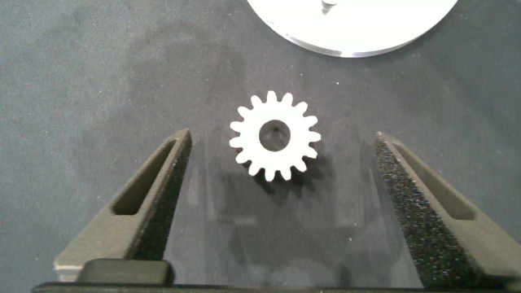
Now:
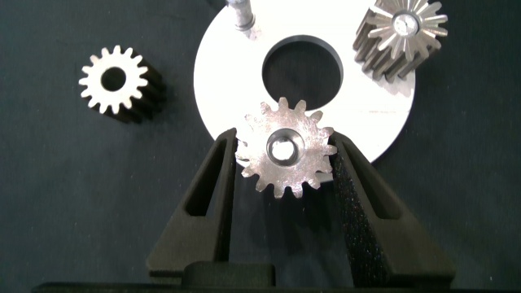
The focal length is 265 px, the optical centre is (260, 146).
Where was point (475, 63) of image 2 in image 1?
out of view
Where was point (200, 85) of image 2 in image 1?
out of view
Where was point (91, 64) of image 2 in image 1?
out of view
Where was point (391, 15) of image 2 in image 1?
out of view
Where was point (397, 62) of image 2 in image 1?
out of view
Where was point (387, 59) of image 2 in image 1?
out of view
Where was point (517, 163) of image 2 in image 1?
out of view
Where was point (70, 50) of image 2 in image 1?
out of view
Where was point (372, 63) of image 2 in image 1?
out of view
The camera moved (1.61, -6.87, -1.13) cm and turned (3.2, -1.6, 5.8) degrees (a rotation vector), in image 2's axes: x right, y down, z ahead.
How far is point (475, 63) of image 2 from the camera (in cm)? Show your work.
Match in image 1: out of view, so can't triangulate
Depth by eye ~ 17.1 cm
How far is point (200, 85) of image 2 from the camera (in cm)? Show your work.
Match in image 1: out of view, so can't triangulate
Depth by eye ~ 16.7 cm
